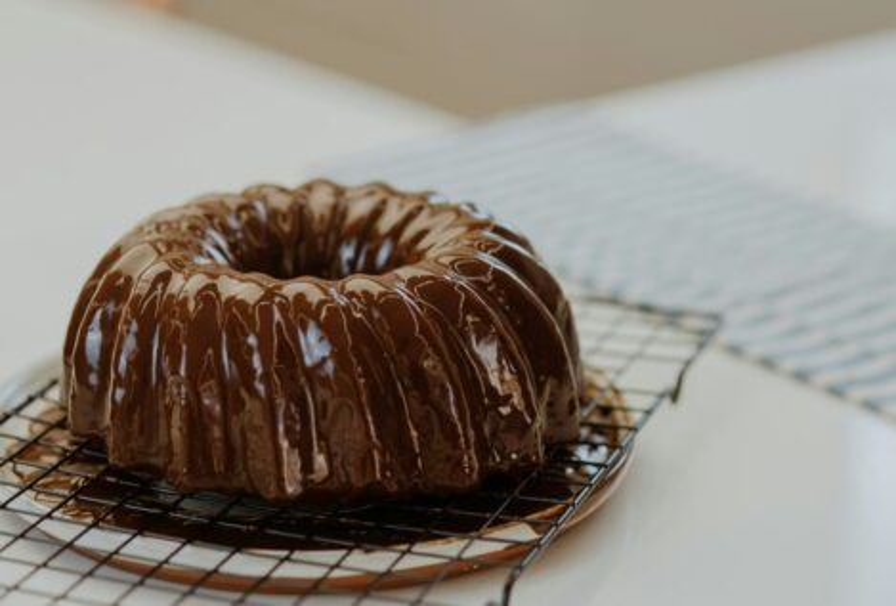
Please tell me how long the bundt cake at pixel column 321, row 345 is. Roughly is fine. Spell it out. Twenty-four centimetres.
